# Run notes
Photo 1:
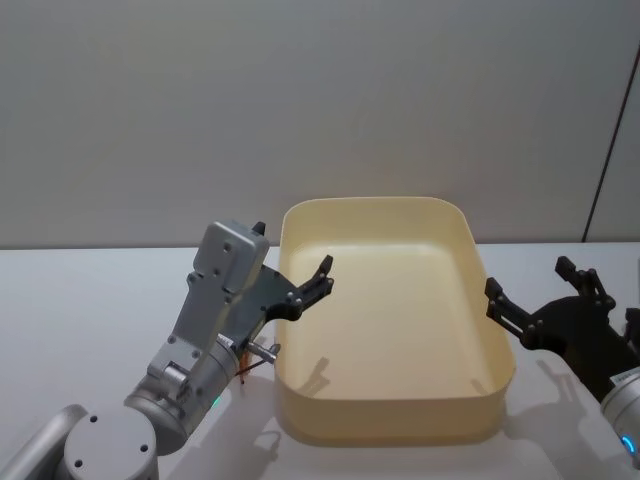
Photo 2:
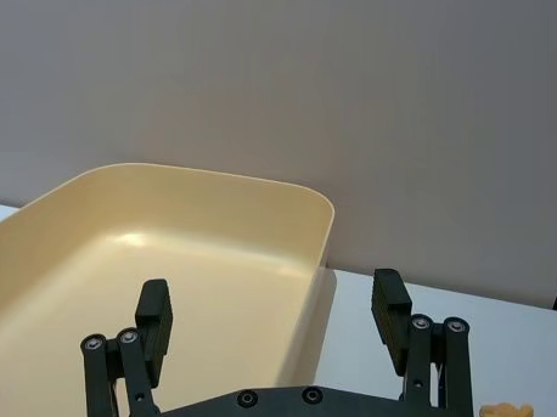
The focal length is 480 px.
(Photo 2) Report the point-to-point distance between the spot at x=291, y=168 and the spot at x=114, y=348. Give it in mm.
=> About 301 mm, straight-line.
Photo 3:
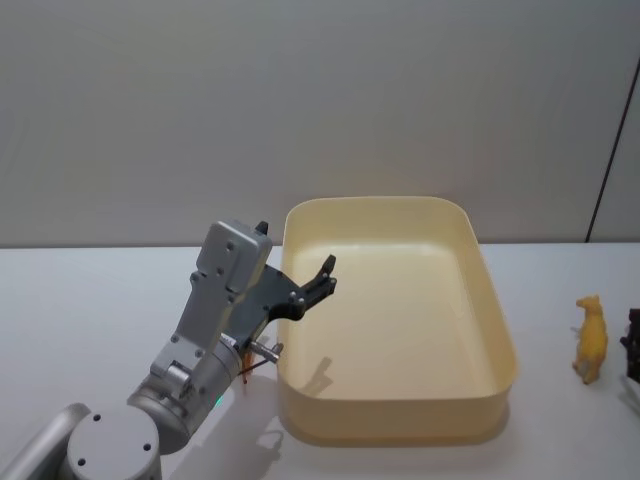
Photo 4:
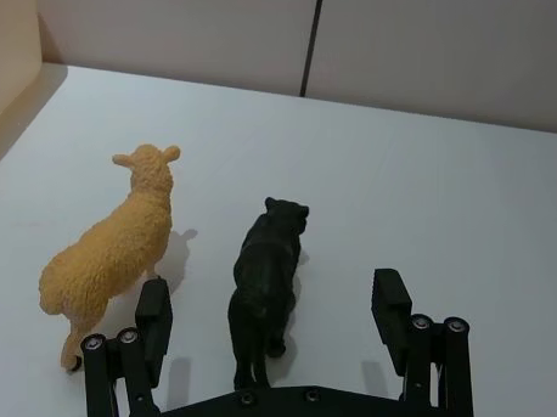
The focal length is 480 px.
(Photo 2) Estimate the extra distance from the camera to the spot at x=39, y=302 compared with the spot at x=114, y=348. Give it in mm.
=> Approximately 244 mm.
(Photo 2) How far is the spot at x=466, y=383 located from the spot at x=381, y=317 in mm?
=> Just about 37 mm.
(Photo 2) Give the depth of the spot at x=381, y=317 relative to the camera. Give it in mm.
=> I'd estimate 168 mm.
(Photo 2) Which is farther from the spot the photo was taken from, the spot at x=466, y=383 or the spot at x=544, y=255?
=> The spot at x=544, y=255.
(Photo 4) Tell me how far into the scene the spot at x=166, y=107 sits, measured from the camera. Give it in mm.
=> Somewhere near 358 mm.
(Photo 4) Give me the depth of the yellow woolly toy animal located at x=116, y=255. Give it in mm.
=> It's about 187 mm away.
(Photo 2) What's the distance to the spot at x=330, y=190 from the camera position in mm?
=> The spot at x=330, y=190 sits about 432 mm away.
